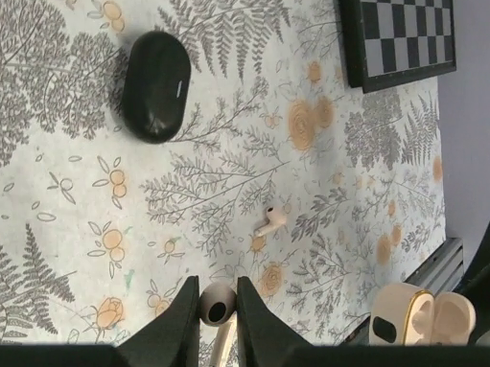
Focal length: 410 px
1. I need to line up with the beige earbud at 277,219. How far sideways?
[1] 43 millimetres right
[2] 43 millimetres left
1
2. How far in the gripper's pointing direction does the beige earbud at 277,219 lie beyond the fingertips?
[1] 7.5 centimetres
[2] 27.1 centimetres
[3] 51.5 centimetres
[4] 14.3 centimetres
4
